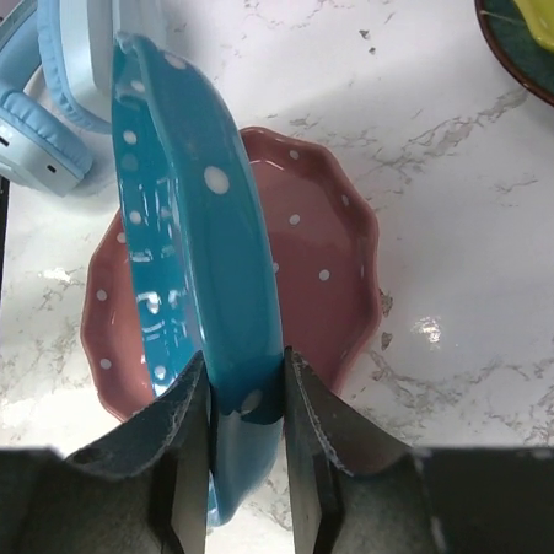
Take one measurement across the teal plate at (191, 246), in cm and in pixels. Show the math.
Real size ~ 13.3 cm
Edge pixels: (168, 53), (239, 504)
Apparent size = sqrt((239 - 168)**2 + (504 - 53)**2) = 457 px
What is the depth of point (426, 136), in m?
0.27
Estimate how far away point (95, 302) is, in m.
0.32
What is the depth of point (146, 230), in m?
0.24
